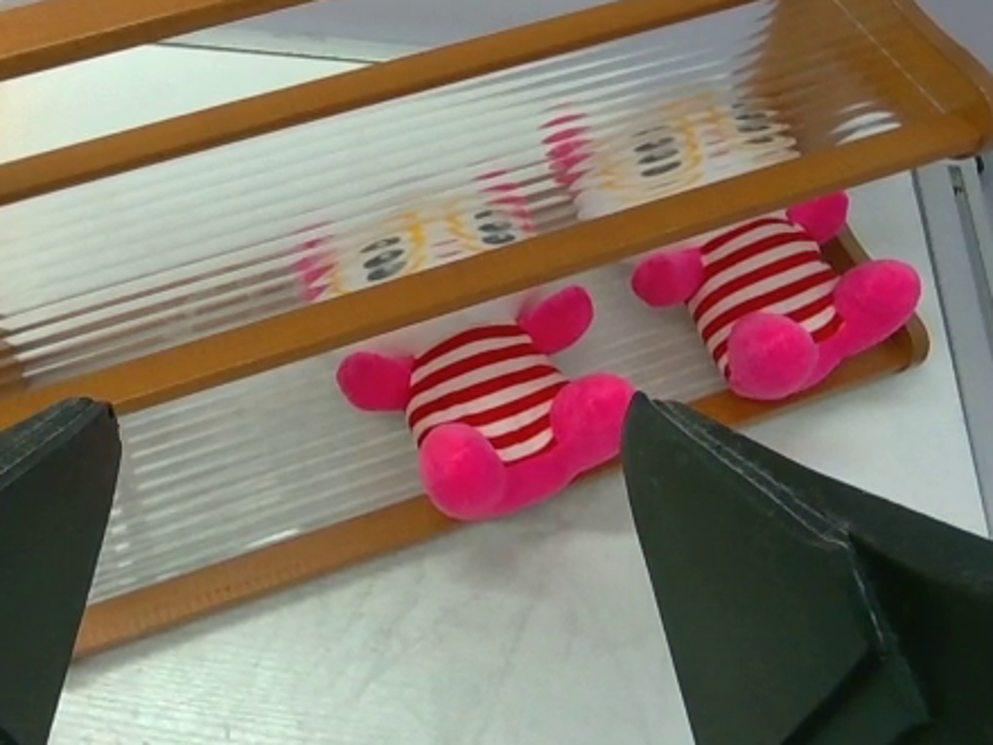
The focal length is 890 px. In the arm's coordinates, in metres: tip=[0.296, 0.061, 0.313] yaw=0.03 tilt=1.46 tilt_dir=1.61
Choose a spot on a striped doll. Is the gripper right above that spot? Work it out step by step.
Striped doll: at (777, 317)
Spot straight below the gripper: (408, 712)
Offset right in the image ~ 0.182 m
Offset up in the image ~ 0.158 m
Image right, in the arm's axes = (cos(yaw), sin(yaw)) = (cos(0.03), sin(0.03)) = (1.000, 0.030)
Image up, in the arm's axes = (-sin(yaw), cos(yaw)) = (-0.030, 1.000)
Move = offset right * image right + offset up * image up = 0.182 * (1.000, 0.030) + 0.158 * (-0.030, 1.000) = (0.177, 0.163) m
Goal = tip + move = (0.296, 0.061) + (0.177, 0.163) = (0.473, 0.224) m
Length of the move = sqrt(0.177**2 + 0.163**2) = 0.241 m
Lined up (within 0.02 m)? 0.241 >= 0.02, so no
